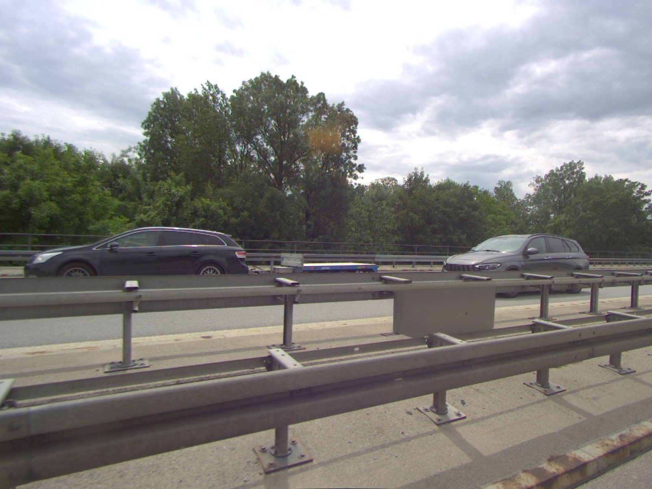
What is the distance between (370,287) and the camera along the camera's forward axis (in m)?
4.70

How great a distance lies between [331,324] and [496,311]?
2.70 m

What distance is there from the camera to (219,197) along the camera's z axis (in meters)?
32.4

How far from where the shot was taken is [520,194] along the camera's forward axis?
72.6m

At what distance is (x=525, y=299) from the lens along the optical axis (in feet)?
24.9

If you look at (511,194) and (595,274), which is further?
(511,194)

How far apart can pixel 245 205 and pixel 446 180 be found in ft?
75.5

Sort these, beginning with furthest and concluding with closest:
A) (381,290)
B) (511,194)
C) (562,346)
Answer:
(511,194), (381,290), (562,346)

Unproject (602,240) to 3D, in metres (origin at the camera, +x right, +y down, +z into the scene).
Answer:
(39.30, -0.53, 54.93)

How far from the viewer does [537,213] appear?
65643mm

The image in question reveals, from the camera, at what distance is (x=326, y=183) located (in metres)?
38.3

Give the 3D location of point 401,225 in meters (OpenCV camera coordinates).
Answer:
(8.09, -1.93, 42.28)

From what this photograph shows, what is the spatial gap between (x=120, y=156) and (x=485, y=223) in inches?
1715

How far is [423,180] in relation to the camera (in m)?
40.9

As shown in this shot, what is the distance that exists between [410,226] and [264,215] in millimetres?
13905

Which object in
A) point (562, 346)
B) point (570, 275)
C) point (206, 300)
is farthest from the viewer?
point (570, 275)

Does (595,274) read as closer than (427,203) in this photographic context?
Yes

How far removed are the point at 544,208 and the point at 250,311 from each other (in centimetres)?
7030

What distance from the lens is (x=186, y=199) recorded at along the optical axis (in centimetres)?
3054

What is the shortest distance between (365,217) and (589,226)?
114 feet

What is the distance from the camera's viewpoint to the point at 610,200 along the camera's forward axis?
5346 centimetres

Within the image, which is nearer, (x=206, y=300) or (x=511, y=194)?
(x=206, y=300)

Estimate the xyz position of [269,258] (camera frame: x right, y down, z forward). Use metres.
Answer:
(-1.48, 0.35, 10.71)
